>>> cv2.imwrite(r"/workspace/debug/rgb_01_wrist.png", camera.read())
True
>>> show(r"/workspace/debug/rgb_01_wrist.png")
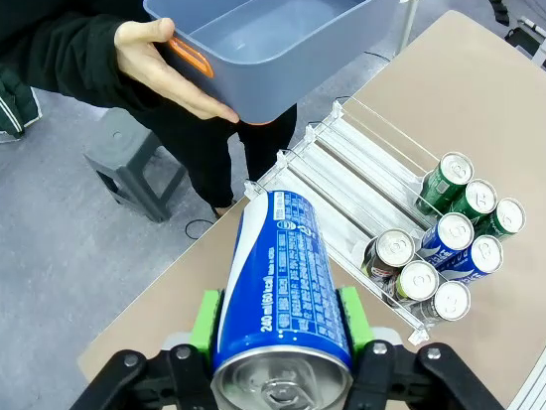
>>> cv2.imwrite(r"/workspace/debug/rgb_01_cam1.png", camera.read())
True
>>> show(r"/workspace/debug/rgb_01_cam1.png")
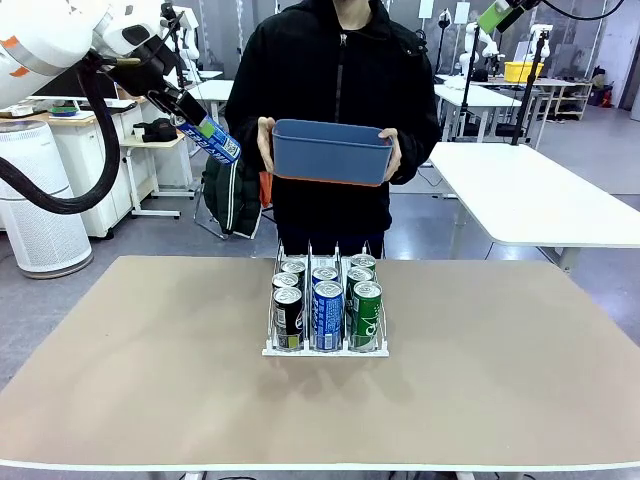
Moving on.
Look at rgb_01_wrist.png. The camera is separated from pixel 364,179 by 0.608 metres.
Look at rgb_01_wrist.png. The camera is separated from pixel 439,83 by 0.678 metres.
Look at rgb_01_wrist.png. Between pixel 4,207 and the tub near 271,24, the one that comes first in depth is the tub near 271,24.
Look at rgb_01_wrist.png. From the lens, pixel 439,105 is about 0.657 metres away.
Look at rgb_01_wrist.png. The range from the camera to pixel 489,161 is 0.605 metres.
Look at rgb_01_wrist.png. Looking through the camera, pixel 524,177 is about 0.587 metres away.
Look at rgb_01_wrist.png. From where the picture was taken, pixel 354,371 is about 0.104 metres away.
